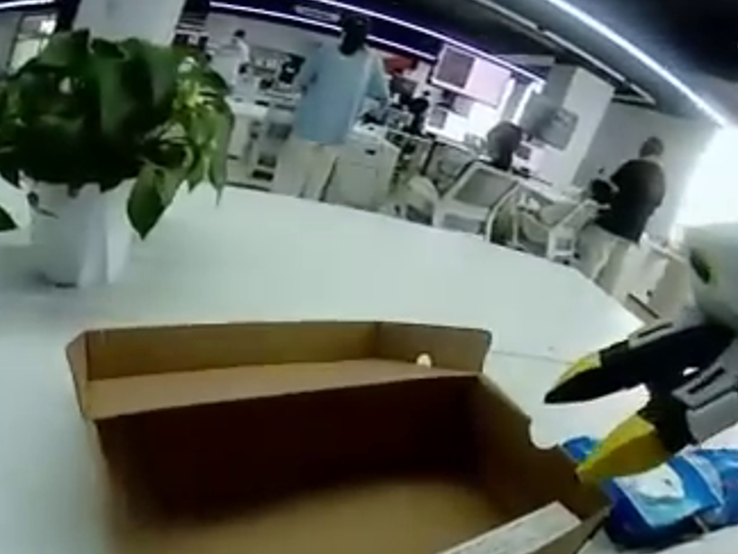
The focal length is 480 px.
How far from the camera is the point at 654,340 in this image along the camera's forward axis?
0.872ft

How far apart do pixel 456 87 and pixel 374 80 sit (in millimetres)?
756

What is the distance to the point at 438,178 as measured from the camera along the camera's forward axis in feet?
9.691

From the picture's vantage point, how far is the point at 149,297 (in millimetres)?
517

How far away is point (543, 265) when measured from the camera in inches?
47.37

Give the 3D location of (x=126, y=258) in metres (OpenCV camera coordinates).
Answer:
(-0.325, -0.040, 0.588)

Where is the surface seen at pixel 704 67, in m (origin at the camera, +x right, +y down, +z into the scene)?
(2.979, -2.248, 3.489)

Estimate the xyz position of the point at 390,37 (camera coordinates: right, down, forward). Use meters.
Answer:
(0.123, -3.025, 5.523)

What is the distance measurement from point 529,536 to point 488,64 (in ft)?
10.842

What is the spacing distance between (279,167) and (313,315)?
7.582ft

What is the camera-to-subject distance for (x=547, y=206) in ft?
9.687

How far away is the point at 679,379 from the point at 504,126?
2540 millimetres

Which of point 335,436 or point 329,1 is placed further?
point 329,1

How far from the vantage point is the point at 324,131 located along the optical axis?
8.510 feet

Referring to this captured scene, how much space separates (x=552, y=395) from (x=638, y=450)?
94mm

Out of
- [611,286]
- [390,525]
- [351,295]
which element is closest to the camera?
[390,525]

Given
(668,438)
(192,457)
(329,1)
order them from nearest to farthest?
(668,438), (192,457), (329,1)

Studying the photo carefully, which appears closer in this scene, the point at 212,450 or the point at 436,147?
the point at 212,450

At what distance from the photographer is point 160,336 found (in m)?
0.370

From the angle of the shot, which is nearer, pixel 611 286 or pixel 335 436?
pixel 335 436

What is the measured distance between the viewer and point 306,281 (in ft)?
2.190

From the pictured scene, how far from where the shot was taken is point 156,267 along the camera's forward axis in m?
0.589

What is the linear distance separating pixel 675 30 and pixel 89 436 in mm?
4717
